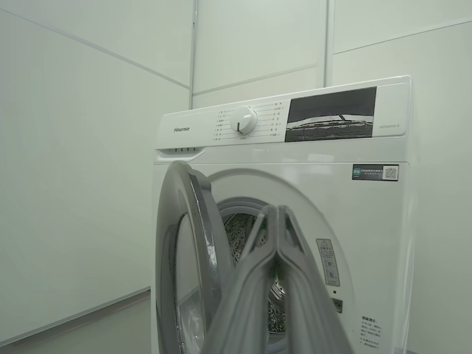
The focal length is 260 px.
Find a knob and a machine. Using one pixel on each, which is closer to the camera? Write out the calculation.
Knob: at (244, 116), depth ~ 38.2 cm
Machine: at (307, 151), depth ~ 33.9 cm
Comparison: 33.9 < 38.2
Answer: machine
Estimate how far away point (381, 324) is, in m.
0.356
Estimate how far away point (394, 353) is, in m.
0.358
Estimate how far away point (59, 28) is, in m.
0.777
